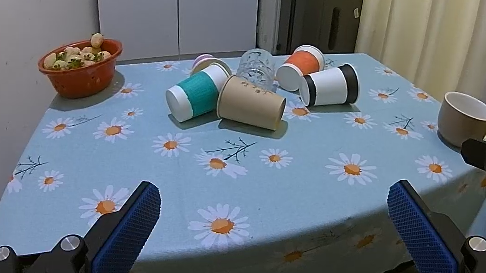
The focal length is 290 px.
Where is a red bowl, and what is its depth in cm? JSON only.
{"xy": [83, 82], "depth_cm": 43.3}
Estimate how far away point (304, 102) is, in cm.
50.7
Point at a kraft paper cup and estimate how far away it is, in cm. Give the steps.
Position in the image: (247, 103)
Opposite edges: (220, 93), (280, 119)
Size in pixels = √((280 - 220)² + (119 - 93)²) = 65 px
Actual size ≈ 9.3 cm
Distance = focal length × actual size / size in pixels = 290 × 9.3 / 65 = 41.5 cm
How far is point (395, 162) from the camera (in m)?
0.378
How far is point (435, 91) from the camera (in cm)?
109.5
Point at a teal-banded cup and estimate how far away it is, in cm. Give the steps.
Position in the image: (193, 97)
Opposite edges: (170, 111), (229, 77)
Size in pixels = √((229 - 170)² + (111 - 77)²) = 68 px
Actual size ≈ 10.4 cm
Distance = focal length × actual size / size in pixels = 290 × 10.4 / 68 = 44.4 cm
